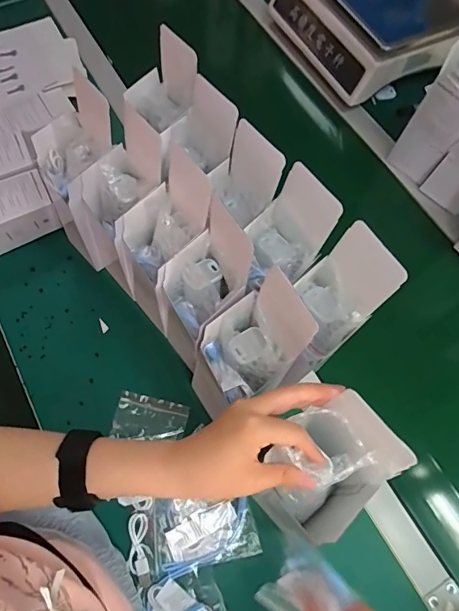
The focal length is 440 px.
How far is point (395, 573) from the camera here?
22.04 inches

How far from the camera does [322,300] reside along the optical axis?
0.445 meters

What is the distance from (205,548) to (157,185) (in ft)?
1.309

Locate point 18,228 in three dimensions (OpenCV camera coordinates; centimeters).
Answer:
(-28.8, -10.4, 58.7)

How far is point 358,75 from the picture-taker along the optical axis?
0.735 meters

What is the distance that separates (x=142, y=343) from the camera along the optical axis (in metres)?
0.580

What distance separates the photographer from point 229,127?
449 mm

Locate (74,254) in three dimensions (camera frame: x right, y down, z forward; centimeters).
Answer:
(-22.8, -7.4, 63.4)

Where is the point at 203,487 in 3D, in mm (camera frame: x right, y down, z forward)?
(-20, 133, 323)

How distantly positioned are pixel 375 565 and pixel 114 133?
0.610 metres

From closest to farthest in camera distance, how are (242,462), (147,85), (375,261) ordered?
1. (242,462)
2. (375,261)
3. (147,85)

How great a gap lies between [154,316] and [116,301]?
6.8 centimetres

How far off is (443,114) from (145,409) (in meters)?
0.568

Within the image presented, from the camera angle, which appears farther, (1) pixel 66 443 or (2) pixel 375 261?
(2) pixel 375 261

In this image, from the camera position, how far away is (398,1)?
0.745 m

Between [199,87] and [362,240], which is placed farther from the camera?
[199,87]

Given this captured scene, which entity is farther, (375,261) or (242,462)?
(375,261)

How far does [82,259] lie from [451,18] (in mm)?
702

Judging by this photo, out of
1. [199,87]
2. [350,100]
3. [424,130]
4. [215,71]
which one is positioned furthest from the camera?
[215,71]

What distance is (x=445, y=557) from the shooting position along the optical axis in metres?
0.533

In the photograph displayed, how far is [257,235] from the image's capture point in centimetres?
46.4

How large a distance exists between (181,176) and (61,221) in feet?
0.826

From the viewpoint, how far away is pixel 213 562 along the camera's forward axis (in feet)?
1.600
